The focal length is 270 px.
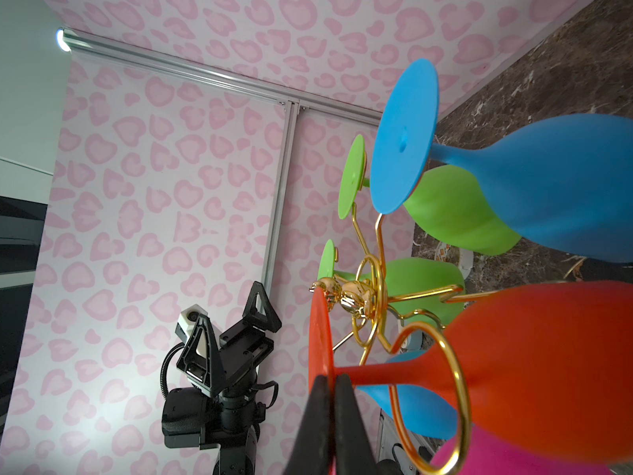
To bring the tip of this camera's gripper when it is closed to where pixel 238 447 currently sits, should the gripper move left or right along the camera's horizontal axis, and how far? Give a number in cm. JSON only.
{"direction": "left", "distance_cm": 11.6}

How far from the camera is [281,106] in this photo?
76.5cm

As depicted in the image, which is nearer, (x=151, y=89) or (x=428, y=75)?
(x=428, y=75)

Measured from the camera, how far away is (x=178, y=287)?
2.369ft

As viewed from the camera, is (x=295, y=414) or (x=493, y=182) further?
(x=295, y=414)

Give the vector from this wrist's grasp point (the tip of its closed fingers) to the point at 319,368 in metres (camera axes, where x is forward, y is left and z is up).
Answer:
(0.002, 0.002, 0.007)

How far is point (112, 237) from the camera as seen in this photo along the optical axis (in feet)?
2.314

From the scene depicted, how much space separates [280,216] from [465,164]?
1.989ft

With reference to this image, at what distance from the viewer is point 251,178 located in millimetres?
752

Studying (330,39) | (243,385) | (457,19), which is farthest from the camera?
(330,39)

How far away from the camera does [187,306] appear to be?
0.723 m

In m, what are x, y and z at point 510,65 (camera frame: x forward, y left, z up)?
(0.470, -0.356, 0.294)

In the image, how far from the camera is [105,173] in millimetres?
706

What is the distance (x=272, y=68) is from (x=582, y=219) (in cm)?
70.9

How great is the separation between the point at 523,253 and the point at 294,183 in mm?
560

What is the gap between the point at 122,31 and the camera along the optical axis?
0.651 m

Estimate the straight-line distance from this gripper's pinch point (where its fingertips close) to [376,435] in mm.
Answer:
32

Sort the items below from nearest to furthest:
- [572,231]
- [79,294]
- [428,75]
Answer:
[428,75], [572,231], [79,294]

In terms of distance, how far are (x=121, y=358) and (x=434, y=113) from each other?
871mm

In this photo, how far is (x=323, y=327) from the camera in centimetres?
10.4

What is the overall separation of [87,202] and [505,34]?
3.206ft

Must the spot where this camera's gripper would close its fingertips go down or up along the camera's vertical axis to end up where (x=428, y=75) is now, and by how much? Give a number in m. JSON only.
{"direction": "up", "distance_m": 0.122}

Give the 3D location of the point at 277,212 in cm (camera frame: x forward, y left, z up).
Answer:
(72.8, 10.5, 6.3)

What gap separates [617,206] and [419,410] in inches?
8.58

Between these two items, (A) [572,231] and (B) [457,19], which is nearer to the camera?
(A) [572,231]

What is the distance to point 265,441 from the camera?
0.737 m

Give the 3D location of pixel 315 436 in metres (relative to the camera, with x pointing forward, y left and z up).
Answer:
(0.064, 0.000, -0.045)
